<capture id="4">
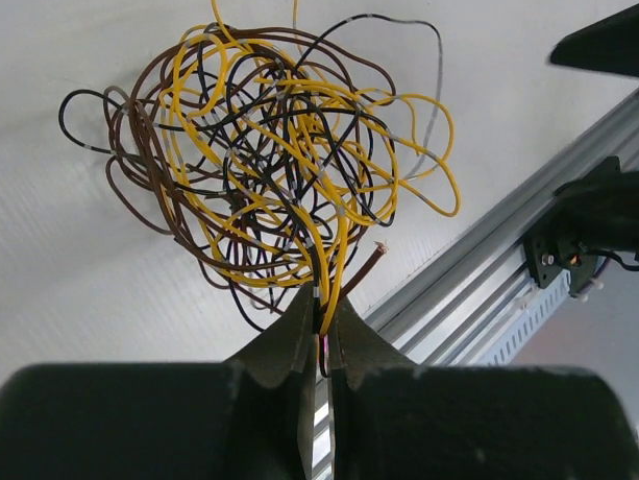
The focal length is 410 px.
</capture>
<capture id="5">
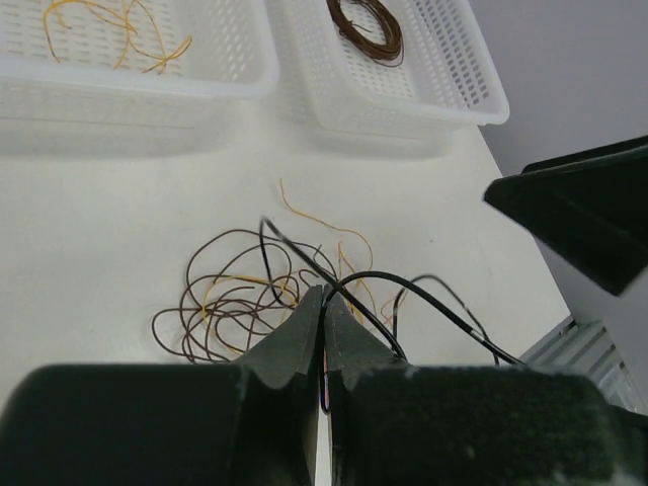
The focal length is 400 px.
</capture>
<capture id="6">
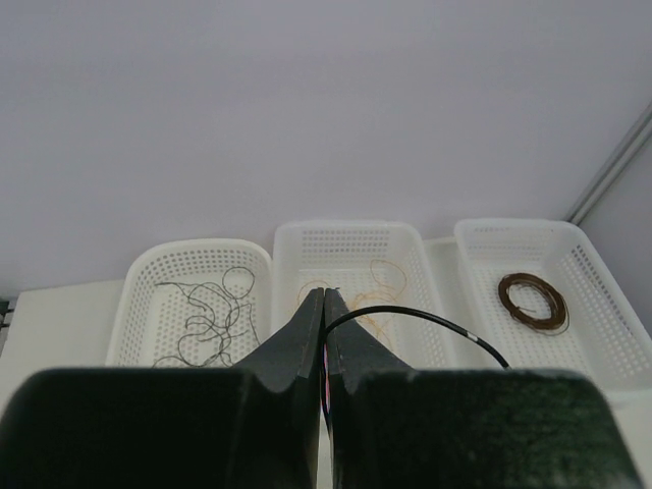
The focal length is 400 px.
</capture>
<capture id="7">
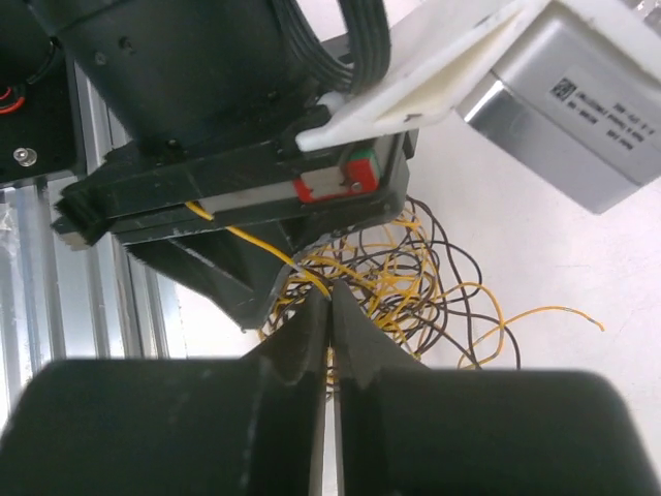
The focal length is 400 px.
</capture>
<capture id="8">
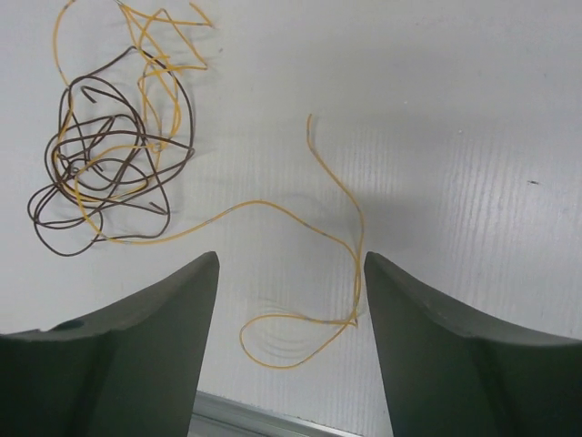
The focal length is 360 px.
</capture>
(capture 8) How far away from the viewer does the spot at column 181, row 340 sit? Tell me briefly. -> I'd estimate 10.3 cm.
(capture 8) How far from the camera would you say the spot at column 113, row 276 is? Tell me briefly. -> Somewhere near 29.8 cm.
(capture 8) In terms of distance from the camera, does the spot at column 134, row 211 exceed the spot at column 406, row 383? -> Yes
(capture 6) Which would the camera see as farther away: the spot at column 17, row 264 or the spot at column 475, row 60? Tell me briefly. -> That would be the spot at column 17, row 264.
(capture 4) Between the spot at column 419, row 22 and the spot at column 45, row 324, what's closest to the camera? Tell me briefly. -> The spot at column 45, row 324 is the nearer one.
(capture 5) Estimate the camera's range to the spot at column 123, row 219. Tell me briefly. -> Depth: 32.2 cm.
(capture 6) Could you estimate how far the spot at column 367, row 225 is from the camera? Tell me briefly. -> 74.3 cm or so.
